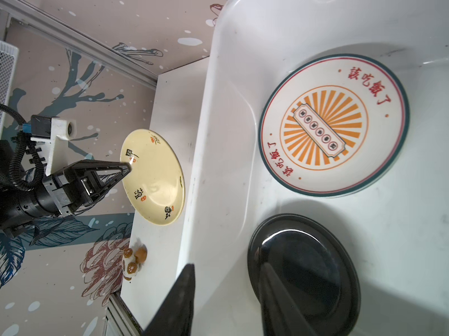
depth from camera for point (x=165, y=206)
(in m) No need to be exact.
Seen from the camera, point (x=165, y=206) lies at a depth of 0.32 m.
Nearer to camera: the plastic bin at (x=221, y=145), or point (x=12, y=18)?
Of the plastic bin at (x=221, y=145) and point (x=12, y=18), the camera is closer to the plastic bin at (x=221, y=145).
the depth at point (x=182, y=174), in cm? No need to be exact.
The depth of point (x=182, y=174) is 27 cm.
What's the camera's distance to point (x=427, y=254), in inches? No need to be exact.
Point (x=427, y=254) appears at a camera distance of 8 in.
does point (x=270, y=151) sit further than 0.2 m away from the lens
Yes
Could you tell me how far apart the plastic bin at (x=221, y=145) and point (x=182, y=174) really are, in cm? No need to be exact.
Point (x=182, y=174) lies at a distance from the plastic bin at (x=221, y=145) of about 7 cm.
